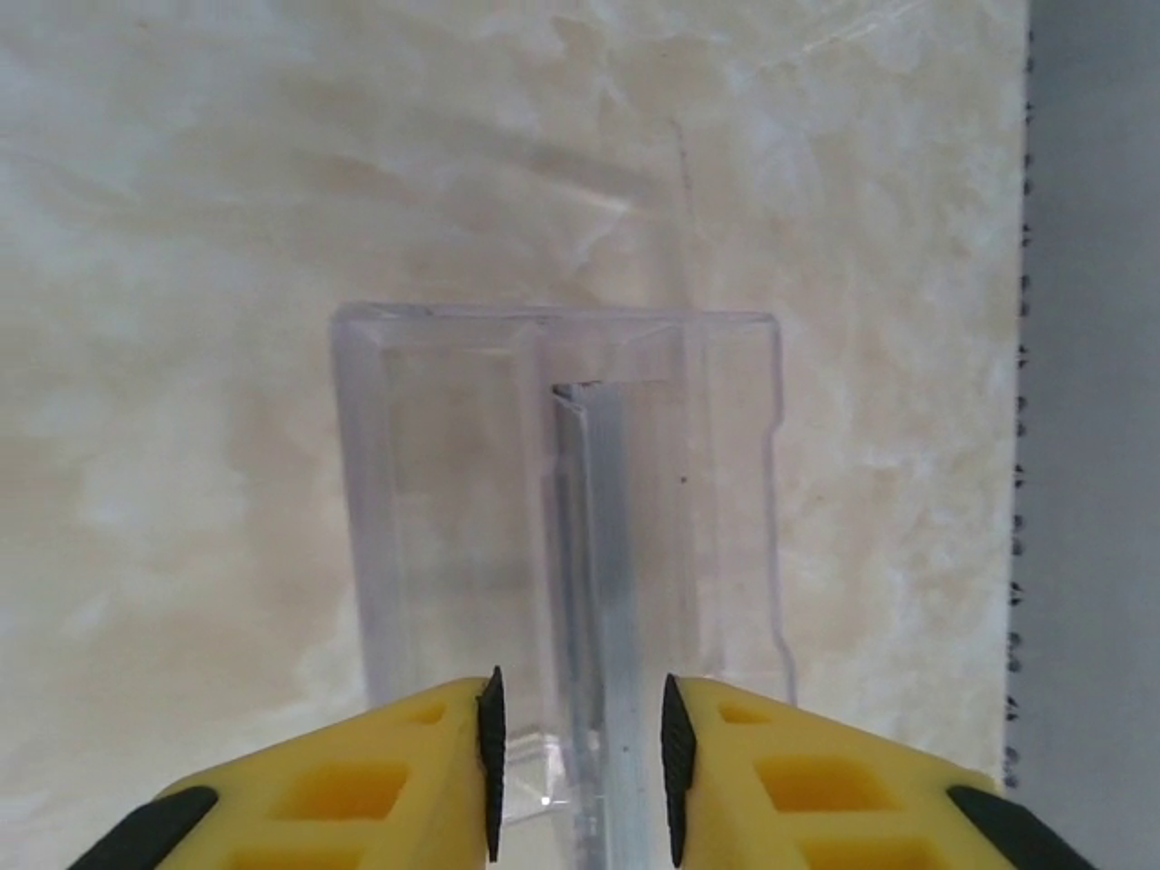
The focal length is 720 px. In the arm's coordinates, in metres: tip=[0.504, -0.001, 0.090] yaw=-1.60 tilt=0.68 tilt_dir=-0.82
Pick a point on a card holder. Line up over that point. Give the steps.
Card holder: at (564, 492)
Going straight down, the gripper lands at: (403, 598)
Gap right in the image: about 0.043 m
Gap up in the image: about 0.023 m
Image right, in the arm's axes = (cos(yaw), sin(yaw)) = (cos(-1.60), sin(-1.60)) = (-0.029, -1.000)
Image up, in the arm's axes = (-sin(yaw), cos(yaw)) = (1.000, -0.029)
Move = gap right * image right + gap up * image up = 0.043 * (-0.029, -1.000) + 0.023 * (1.000, -0.029) = (0.022, -0.044) m
Target = tip + move = (0.504, -0.001) + (0.022, -0.044) = (0.526, -0.045) m
Distance to move = sqrt(0.022^2 + (-0.044)^2) = 0.049 m
Lined up to begin with (within 0.02 m)? 0.049 >= 0.02, so no
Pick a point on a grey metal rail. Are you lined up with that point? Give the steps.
Grey metal rail: at (1088, 437)
Going straight down, the gripper lands at: (403, 598)
Gap right in the image: about 0.321 m
Gap up in the image: about 0.038 m
Image right, in the arm's axes = (cos(yaw), sin(yaw)) = (cos(-1.60), sin(-1.60)) = (-0.029, -1.000)
Image up, in the arm's axes = (-sin(yaw), cos(yaw)) = (1.000, -0.029)
Move = gap right * image right + gap up * image up = 0.321 * (-0.029, -1.000) + 0.038 * (1.000, -0.029) = (0.029, -0.322) m
Target = tip + move = (0.504, -0.001) + (0.029, -0.322) = (0.533, -0.323) m
Distance to move = sqrt(0.029^2 + (-0.322)^2) = 0.323 m
Lined up (within 0.02 m)? 0.323 >= 0.02, so no
